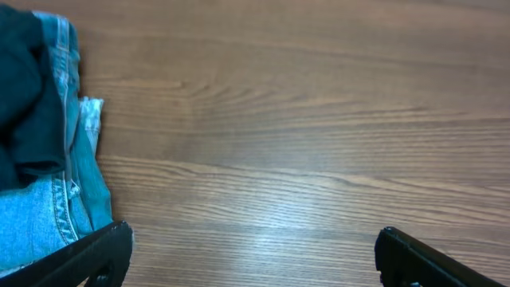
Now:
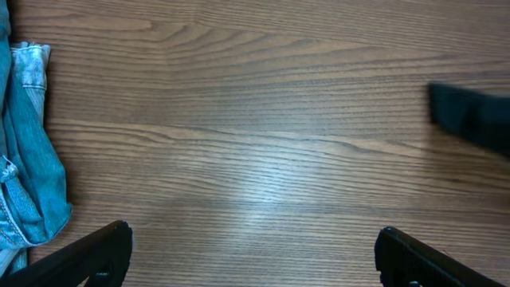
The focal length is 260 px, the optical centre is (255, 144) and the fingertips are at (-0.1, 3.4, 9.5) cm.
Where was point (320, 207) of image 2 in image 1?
[318, 233]
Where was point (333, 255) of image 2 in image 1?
[331, 276]
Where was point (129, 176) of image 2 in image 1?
[158, 203]
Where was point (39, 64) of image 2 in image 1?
[97, 113]
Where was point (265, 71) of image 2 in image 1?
[271, 120]
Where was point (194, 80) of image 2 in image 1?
[214, 127]
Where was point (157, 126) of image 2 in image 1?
[183, 162]
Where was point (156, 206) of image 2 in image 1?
[179, 229]
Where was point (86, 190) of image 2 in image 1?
[122, 214]
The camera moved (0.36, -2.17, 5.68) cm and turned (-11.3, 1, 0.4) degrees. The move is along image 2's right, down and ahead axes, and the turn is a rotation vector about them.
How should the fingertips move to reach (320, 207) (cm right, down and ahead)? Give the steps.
In image 1: (318, 233)
Lens distortion: small
Corrected for the turn = (318, 233) rotated by (11.3, -1, -0.4) degrees = (311, 178)
Disparity in y = 178 - 207 = -29 px
Pixels from centre = 178 - 144 = 34 px
Depth = (focal length * move down - pixels from centre * move ahead) / disparity = (260 * (-2.17) - 34 * 5.68) / (-29) = (-564.2 - 193.12) / (-29) = -757.32 / (-29) = 26.1 cm
Right of the camera = (x - centre x) * depth / focal length = (320 - 255) * 26.1 / 260 = 6.5 cm
Down from the camera = (y - centre y) * depth / focal length = (207 - 144) * 26.1 / 260 = 6.3 cm
From the fingertips = (right, down, depth) - fingertips = (6.5, 6.3, 26.1) - (-0.1, 3.4, 9.5) = (6.6, 2.9, 16.6) cm
If I closed now, would that point be between the fingertips? no
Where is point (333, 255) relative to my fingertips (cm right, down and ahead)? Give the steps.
In image 1: (331, 276)
Lens distortion: small
Corrected for the turn = (331, 276) rotated by (11.3, -1, -0.4) degrees = (321, 216)
Disparity in y = 216 - 255 = -39 px
Pixels from centre = 216 - 144 = 72 px
Depth = (focal length * move down - pixels from centre * move ahead) / disparity = (260 * (-2.17) - 72 * 5.68) / (-39) = (-564.2 - 408.96) / (-39) = -973.16 / (-39) = 25.0 cm
Right of the camera ~ 7.5 cm
Down from the camera ~ 10.8 cm
From the fingertips = (right, down, depth) - fingertips = (7.5, 10.8, 25.0) - (-0.1, 3.4, 9.5) = (7.6, 7.4, 15.5) cm
If I closed now, would that point be between the fingertips? no
